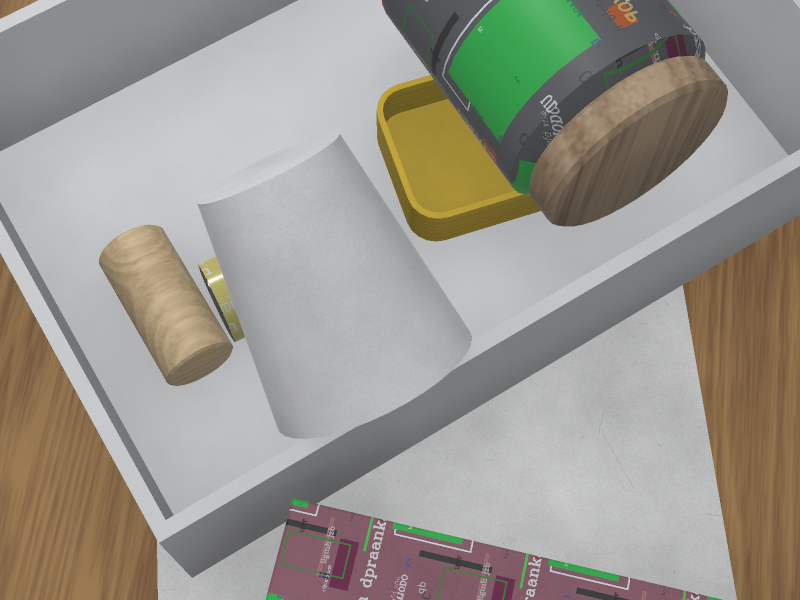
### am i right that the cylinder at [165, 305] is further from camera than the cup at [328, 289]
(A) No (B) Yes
B

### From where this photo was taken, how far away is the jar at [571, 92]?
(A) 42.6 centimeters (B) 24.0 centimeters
A

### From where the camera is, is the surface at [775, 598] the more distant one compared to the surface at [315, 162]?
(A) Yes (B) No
A

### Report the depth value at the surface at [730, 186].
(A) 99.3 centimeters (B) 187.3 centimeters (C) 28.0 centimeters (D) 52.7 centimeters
D

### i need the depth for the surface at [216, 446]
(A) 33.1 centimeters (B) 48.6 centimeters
B

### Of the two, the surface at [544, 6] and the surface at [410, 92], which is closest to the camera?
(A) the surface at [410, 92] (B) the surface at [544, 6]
B

